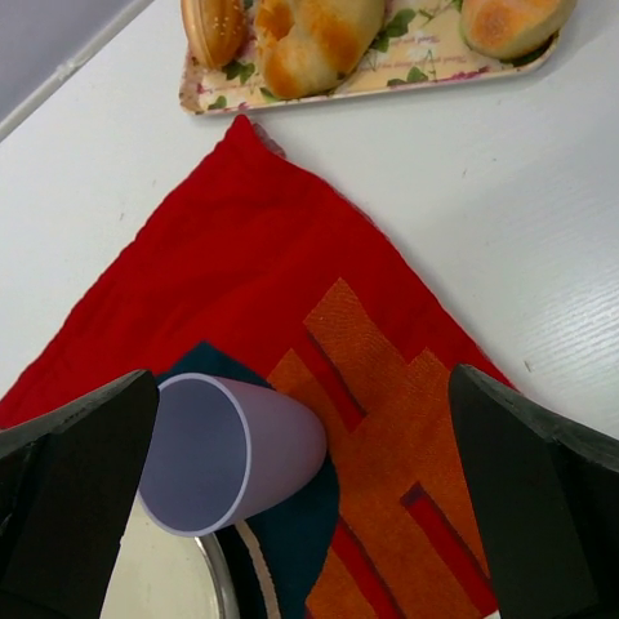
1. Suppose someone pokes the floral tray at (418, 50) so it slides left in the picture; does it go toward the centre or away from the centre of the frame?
Toward the centre.
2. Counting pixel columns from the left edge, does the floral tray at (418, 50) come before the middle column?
No.
